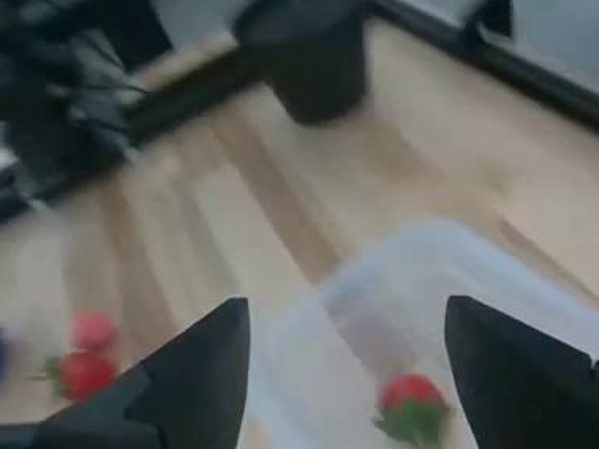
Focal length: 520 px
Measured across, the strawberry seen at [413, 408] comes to 3.4 cm.
